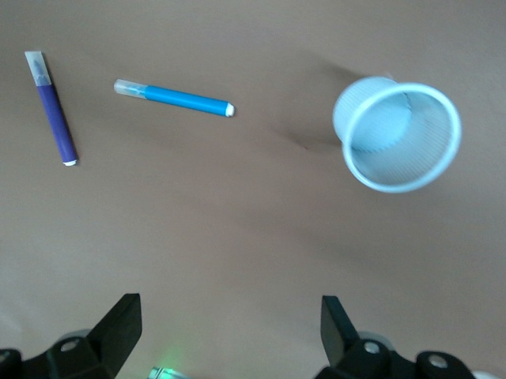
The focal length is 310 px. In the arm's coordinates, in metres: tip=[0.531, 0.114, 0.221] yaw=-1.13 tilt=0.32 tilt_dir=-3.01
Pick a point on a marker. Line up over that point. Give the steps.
Marker: at (34, 57)
Where the gripper would land: (262, 163)
Error right in the picture ≈ -0.252 m
Error up in the picture ≈ 0.122 m
Picture right, in the arm's axes = (cos(yaw), sin(yaw)) = (cos(-1.13), sin(-1.13)) = (0.427, -0.904)
Picture up, in the arm's axes = (-sin(yaw), cos(yaw)) = (0.904, 0.427)
Move = error right × picture right + error up × picture up = -0.252 × (0.427, -0.904) + 0.122 × (0.904, 0.427) = (0.003, 0.280) m
Target = tip + move = (0.531, 0.114) + (0.003, 0.280) = (0.534, 0.394) m
Distance to move = √(0.003² + 0.280²) = 0.280 m
Lined up before the move (within 0.02 m)? 0.280 ≥ 0.02, so no
